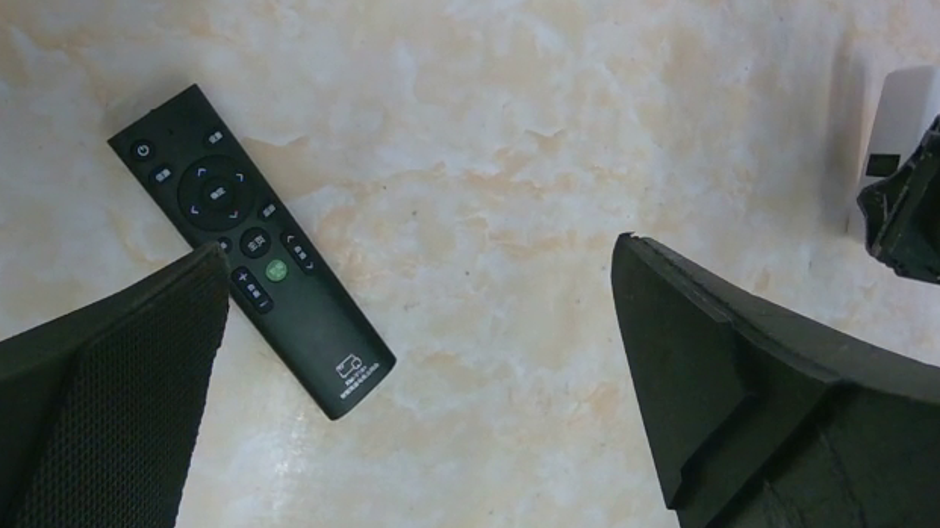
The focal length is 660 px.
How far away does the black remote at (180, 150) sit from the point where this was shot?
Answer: Approx. 25.0 cm
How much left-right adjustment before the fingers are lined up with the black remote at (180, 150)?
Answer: Left: 9.6 cm
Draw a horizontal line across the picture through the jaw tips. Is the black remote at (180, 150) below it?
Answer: No
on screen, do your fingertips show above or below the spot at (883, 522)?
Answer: Above
